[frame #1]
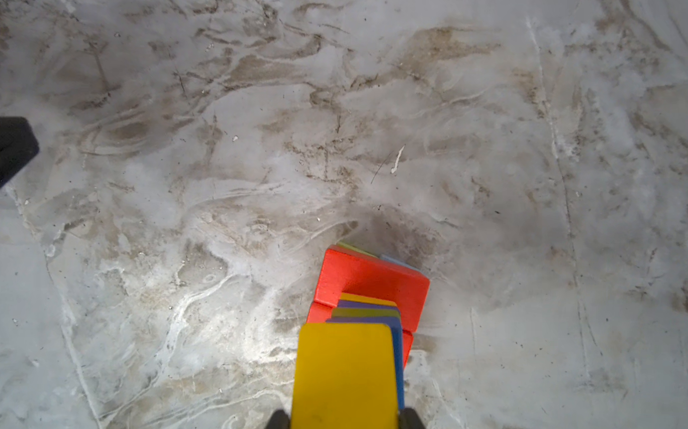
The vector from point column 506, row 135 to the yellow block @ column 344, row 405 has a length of 20.0 centimeters.
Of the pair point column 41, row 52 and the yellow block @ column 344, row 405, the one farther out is point column 41, row 52.
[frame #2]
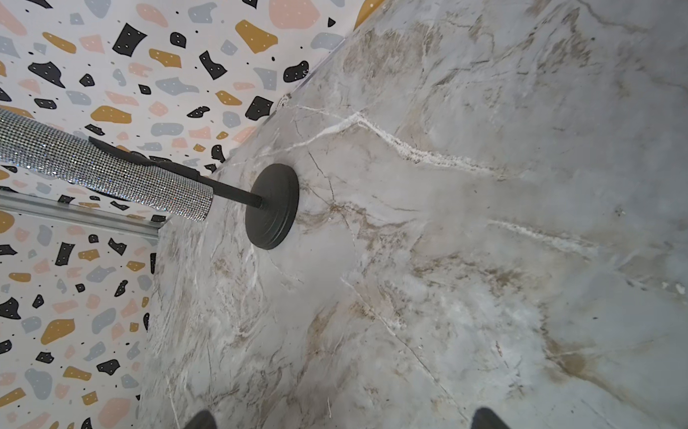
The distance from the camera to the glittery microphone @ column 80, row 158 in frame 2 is 29.5 centimeters.
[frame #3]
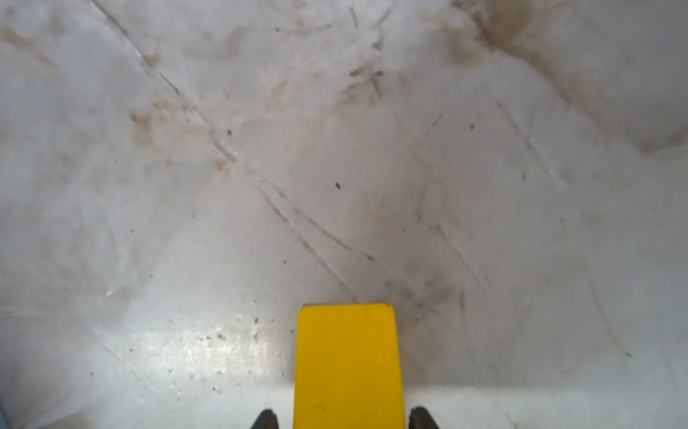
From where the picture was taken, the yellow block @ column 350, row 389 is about 8.6 centimeters away.
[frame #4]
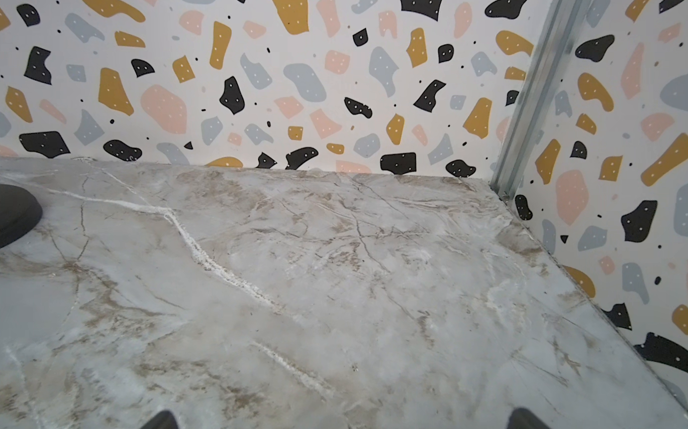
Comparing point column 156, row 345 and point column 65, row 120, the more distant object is point column 65, row 120.
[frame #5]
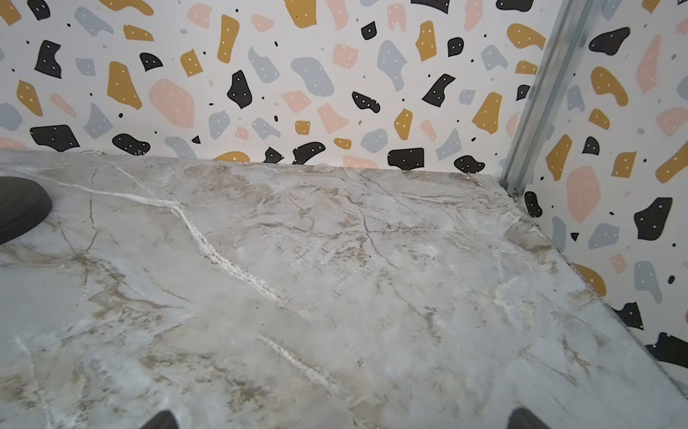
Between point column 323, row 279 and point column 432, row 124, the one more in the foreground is point column 323, row 279.
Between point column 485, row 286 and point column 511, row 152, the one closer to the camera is point column 485, row 286.
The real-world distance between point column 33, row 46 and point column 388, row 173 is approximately 46.7 centimeters.
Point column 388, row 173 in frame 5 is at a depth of 47.6 centimeters.
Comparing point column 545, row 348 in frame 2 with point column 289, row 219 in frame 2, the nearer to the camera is point column 545, row 348 in frame 2.
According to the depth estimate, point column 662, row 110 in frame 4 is 32.5 centimeters from the camera.
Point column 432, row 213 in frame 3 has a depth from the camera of 9.6 centimeters.
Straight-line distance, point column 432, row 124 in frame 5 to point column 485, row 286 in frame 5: 26.9 centimeters.
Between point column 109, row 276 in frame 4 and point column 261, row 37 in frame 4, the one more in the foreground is point column 109, row 276 in frame 4.
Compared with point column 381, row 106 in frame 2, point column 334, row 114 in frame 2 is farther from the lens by 5.9 centimeters.
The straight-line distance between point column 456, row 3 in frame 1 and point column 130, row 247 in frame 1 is 26.9 centimeters.
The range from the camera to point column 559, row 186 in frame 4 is 44.4 centimeters.
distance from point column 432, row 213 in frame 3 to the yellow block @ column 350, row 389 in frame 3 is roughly 5.1 centimeters
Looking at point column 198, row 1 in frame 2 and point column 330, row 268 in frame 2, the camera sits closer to point column 330, row 268 in frame 2.
